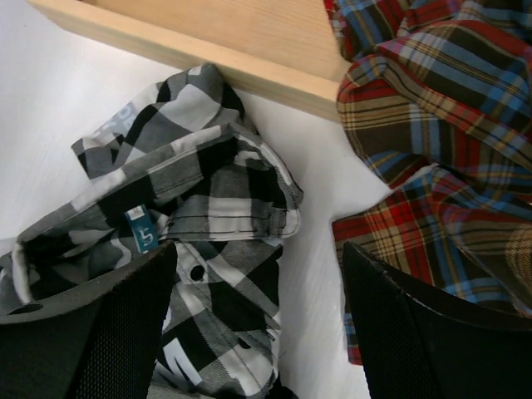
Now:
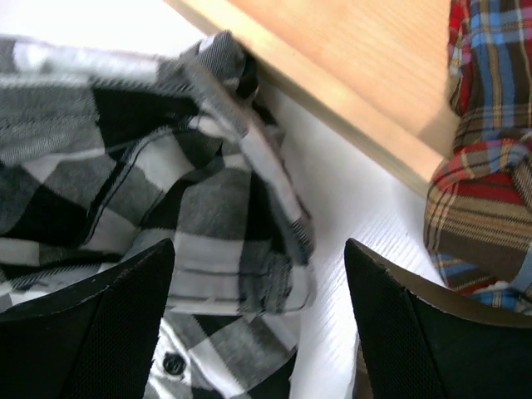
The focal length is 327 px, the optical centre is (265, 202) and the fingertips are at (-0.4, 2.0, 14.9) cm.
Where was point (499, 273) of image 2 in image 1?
[403, 145]
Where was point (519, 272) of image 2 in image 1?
[412, 137]
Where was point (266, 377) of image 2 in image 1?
[259, 264]
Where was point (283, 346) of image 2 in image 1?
[270, 245]
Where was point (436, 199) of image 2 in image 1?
[343, 109]
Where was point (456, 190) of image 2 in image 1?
[353, 99]
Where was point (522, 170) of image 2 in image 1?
[388, 73]
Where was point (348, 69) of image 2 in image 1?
[269, 54]
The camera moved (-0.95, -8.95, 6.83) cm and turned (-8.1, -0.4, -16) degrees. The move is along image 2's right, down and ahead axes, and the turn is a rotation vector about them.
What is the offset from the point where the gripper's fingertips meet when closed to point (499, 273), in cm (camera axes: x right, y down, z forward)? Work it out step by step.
In image 1: (403, 145)
Lens distortion: small
Without the rotation = (403, 145) rotated by (8.1, 0.4, 16) degrees = (427, 139)
Parallax in y = 139 − 273 = -134 px
Pixels from centre = 139 − 202 = -63 px
Depth = (focal length × move down − pixels from centre × move ahead) / parallax = (327 × (-8.95) − (-63) × 6.83) / (-134) = (-2926.65 − (-430.29)) / (-134) = -2496.36 / (-134) = 18.6 cm
Right of the camera ≈ 13.5 cm
Down from the camera ≈ 4.1 cm
From the fingertips = (right, down, depth) − fingertips = (13.5, 4.1, 18.6) − (-0.4, 2.0, 14.9) = (13.9, 2.1, 3.7) cm
Between the fingers? no
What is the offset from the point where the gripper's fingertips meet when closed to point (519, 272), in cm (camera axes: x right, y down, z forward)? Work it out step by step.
In image 1: (412, 137)
Lens distortion: small
Without the rotation = (412, 137) rotated by (8.1, 0.4, 16) degrees = (438, 133)
Parallax in y = 133 − 272 = -139 px
Pixels from centre = 133 − 202 = -69 px
Depth = (focal length × move down − pixels from centre × move ahead) / parallax = (327 × (-8.95) − (-69) × 6.83) / (-139) = (-2926.65 − (-471.27)) / (-139) = -2455.38 / (-139) = 17.7 cm
Right of the camera ≈ 14.0 cm
Down from the camera ≈ 3.8 cm
From the fingertips = (right, down, depth) − fingertips = (14.0, 3.8, 17.7) − (-0.4, 2.0, 14.9) = (14.4, 1.8, 2.8) cm
Between the fingers? no
